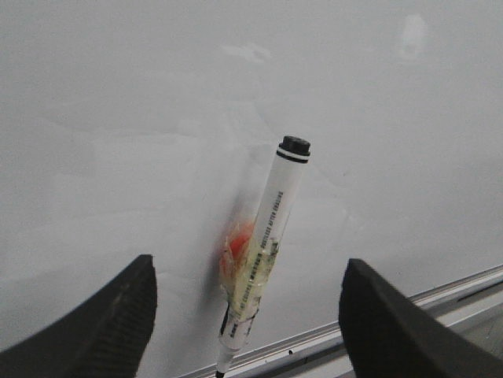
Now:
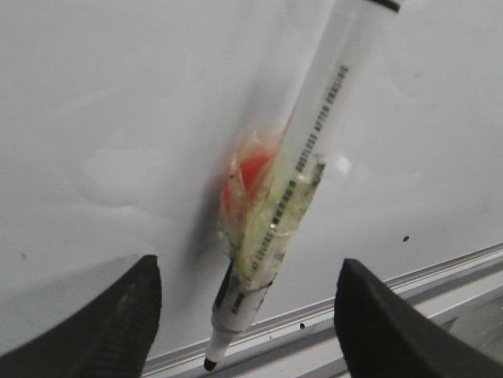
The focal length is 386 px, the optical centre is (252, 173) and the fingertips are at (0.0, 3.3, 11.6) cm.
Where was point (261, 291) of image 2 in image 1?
[248, 321]
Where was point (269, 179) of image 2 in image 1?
[246, 252]
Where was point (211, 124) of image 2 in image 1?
[211, 222]
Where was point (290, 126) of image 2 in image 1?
[256, 222]
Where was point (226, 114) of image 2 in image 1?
[220, 216]
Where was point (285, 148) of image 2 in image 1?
[254, 234]
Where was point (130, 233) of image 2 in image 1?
[165, 289]
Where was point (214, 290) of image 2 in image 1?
[219, 324]
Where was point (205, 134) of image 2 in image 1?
[208, 228]
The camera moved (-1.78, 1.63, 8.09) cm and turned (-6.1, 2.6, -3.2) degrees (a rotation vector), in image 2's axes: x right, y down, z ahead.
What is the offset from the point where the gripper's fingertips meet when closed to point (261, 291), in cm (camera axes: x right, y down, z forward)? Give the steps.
In image 1: (248, 321)
Lens distortion: small
With the camera's turn undone = (248, 321) rotated by (6.1, -2.6, 3.2) degrees = (224, 275)
Disparity in x = 224 - 261 = -37 px
Pixels from centre = 224 - 252 = -28 px
Depth = (focal length × move right - pixels from centre × move ahead) / disparity = (386 × (-1.78) - (-28) × 8.09) / (-37) = (-687.08 - (-226.52)) / (-37) = -460.56 / (-37) = 12.4 cm
Right of the camera = (x - centre x) × depth / focal length = (261 - 252) × 12.4 / 386 = 0.3 cm
Down from the camera = (y - centre y) × depth / focal length = (291 - 173) × 12.4 / 386 = 3.8 cm
From the fingertips = (right, down, depth) - fingertips = (0.3, 3.8, 12.4) - (0.0, 3.3, 11.6) = (0.3, 0.5, 0.8) cm
Is that point where the fingertips would close? maybe
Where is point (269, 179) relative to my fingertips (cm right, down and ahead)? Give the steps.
In image 1: (246, 252)
Lens distortion: small
With the camera's turn undone = (246, 252) rotated by (6.1, -2.6, 3.2) degrees = (225, 209)
Disparity in x = 225 - 269 = -44 px
Pixels from centre = 225 - 252 = -27 px
Depth = (focal length × move right - pixels from centre × move ahead) / disparity = (386 × (-1.78) - (-27) × 8.09) / (-44) = (-687.08 - (-218.43)) / (-44) = -468.65 / (-44) = 10.7 cm
Right of the camera = (x - centre x) × depth / focal length = (269 - 252) × 10.7 / 386 = 0.5 cm
Down from the camera = (y - centre y) × depth / focal length = (179 - 173) × 10.7 / 386 = 0.2 cm
From the fingertips = (right, down, depth) - fingertips = (0.5, 0.2, 10.7) - (0.0, 3.3, 11.6) = (0.5, -3.1, -0.9) cm
Is that point where the fingertips would close? no
